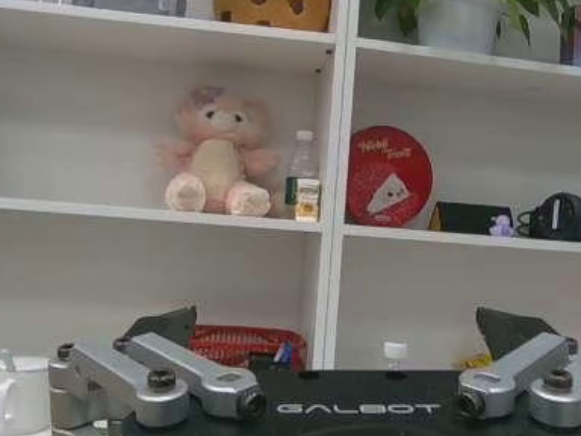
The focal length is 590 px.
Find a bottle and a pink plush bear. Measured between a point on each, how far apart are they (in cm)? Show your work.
Bottle: pixel (304, 177), depth ≈ 115.3 cm
Pink plush bear: pixel (223, 129), depth ≈ 117.8 cm
Difference in the image plane ≈ 18.9 cm
Depth difference = 117.8 - 115.3 = 2.5 cm
Straight-line distance = √(difference in the image plane² + depth difference²) = √(18.9² + 2.5²) = 19.1 cm
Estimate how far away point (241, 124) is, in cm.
119.7
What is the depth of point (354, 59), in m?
1.092
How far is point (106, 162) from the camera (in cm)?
125.0
